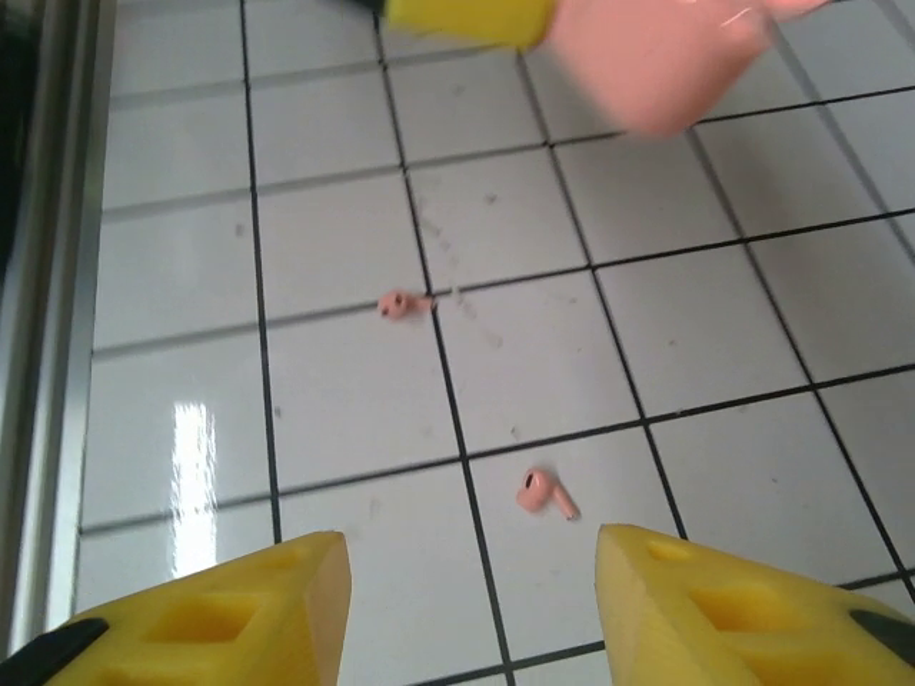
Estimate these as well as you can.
gripper lateral delta to the salmon-pink charging case located at (655, 63): right: 3.7 centimeters
the tiny pink stemmed plastic earbud located at (541, 486) L-R distance from jaws: right: 3.9 centimeters
the tiny pink stemmed plastic earbud located at (541, 486) distance from viewpoint: 28.2 centimeters
